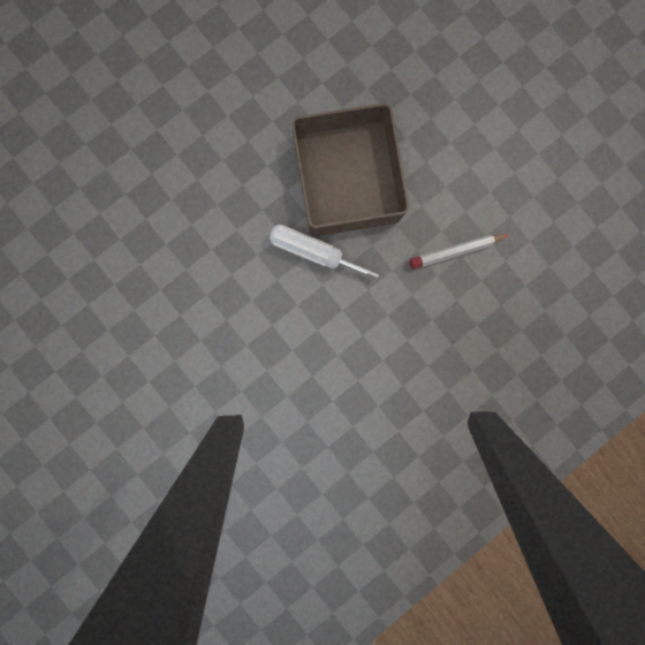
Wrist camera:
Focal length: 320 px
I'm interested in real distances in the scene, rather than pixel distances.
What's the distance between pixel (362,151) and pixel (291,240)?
104 millimetres.
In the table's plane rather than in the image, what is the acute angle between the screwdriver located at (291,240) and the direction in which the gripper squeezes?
23°.
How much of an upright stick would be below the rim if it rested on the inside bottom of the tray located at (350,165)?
22 millimetres.
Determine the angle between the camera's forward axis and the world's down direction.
2°.
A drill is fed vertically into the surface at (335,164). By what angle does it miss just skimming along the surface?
90°.
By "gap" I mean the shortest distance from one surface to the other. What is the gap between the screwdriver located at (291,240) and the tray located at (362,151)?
4 millimetres.
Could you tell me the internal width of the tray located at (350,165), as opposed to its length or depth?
79 millimetres.
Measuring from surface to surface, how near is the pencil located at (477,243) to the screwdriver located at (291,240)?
30 millimetres.
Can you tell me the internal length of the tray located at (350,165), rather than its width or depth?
89 millimetres.
